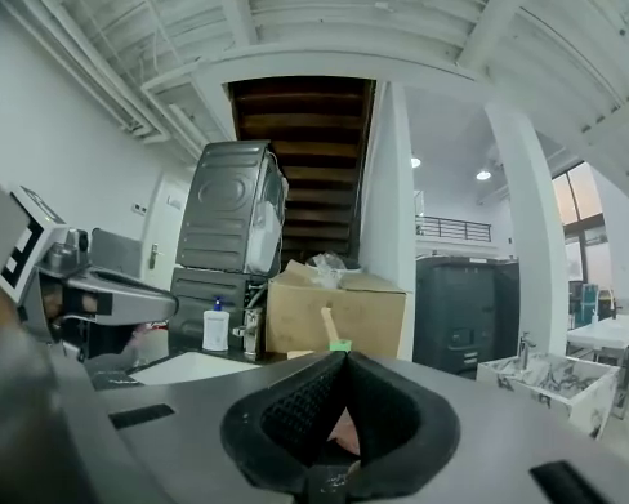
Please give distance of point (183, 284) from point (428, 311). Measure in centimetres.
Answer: 146.7 cm
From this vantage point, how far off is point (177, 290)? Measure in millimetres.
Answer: 1065 mm
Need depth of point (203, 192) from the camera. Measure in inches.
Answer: 45.5 in
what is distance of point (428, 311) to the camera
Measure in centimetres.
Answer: 101.6 cm
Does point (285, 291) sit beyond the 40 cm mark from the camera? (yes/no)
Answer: yes
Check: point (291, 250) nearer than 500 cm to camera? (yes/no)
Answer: yes
